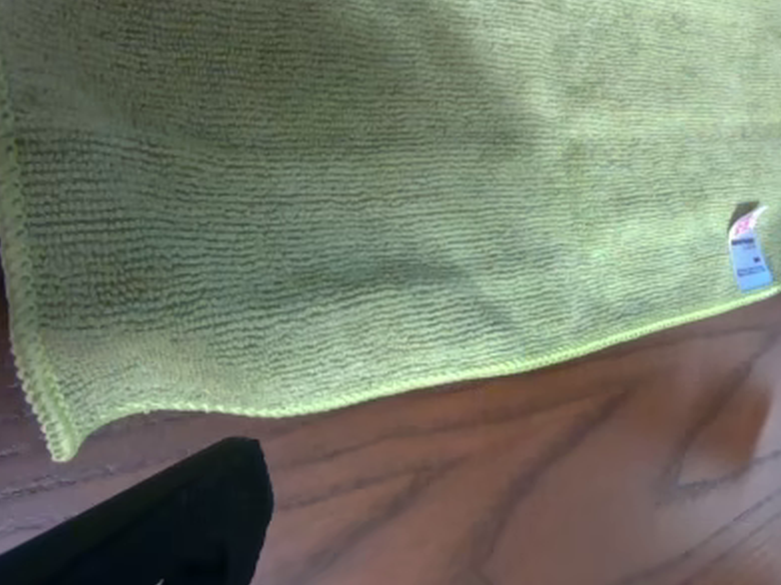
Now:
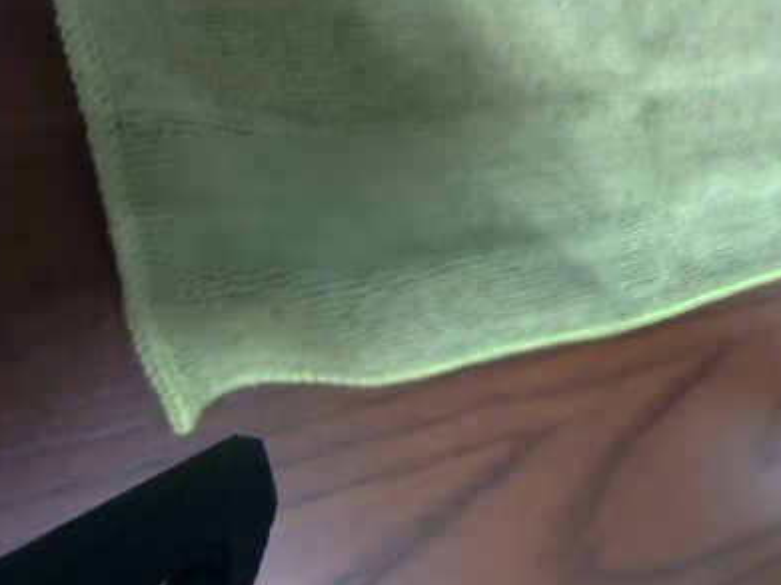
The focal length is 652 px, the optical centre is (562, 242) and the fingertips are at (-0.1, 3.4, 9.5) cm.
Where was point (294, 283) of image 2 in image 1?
[198, 313]
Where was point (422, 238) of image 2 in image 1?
[335, 271]
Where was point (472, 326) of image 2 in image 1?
[380, 360]
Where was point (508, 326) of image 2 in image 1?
[417, 361]
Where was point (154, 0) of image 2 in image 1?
[70, 13]
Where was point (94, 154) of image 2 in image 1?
out of view
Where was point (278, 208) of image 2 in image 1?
[187, 234]
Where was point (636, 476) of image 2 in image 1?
[537, 510]
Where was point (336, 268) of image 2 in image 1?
[243, 299]
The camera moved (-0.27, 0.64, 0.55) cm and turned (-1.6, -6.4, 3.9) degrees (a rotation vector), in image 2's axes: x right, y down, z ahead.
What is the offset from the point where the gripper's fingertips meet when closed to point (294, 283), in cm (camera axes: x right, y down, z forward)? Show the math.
Match in image 1: (198, 313)
Lens distortion: small
With the camera's turn undone = (198, 313) rotated by (1.6, 6.4, -3.9) degrees = (294, 312)
Parallax in y = 312 - 283 = 29 px
Pixels from centre = 312 - 242 = 70 px
Depth = (focal length * move down - pixels from centre * move ahead) / parallax = (652 * 0.64 - 70 * 0.55) / 29 = (417.28 - 38.5) / 29 = 378.78 / 29 = 13.1 cm
Right of the camera = (x - centre x) * depth / focal length = (294 - 562) * 13.1 / 652 = -5.4 cm
Down from the camera = (y - centre y) * depth / focal length = (283 - 242) * 13.1 / 652 = 0.8 cm
From the fingertips = (right, down, depth) - fingertips = (-5.4, 0.8, 13.1) - (-0.1, 3.4, 9.5) = (-5.3, -2.6, 3.6) cm
Between the fingers? no
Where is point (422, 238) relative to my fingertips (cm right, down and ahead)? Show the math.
Match in image 1: (335, 271)
Lens distortion: small
With the camera's turn undone = (335, 271) rotated by (1.6, 6.4, -3.9) degrees = (416, 265)
Parallax in y = 265 - 238 = 27 px
Pixels from centre = 265 - 242 = 23 px
Depth = (focal length * move down - pixels from centre * move ahead) / parallax = (652 * 0.64 - 23 * 0.55) / 27 = (417.28 - 12.65) / 27 = 404.63 / 27 = 15.0 cm
Right of the camera = (x - centre x) * depth / focal length = (422 - 562) * 15.0 / 652 = -3.2 cm
Down from the camera = (y - centre y) * depth / focal length = (238 - 242) * 15.0 / 652 = -0.1 cm
From the fingertips = (right, down, depth) - fingertips = (-3.2, -0.1, 15.0) - (-0.1, 3.4, 9.5) = (-3.1, -3.5, 5.5) cm
Between the fingers? no
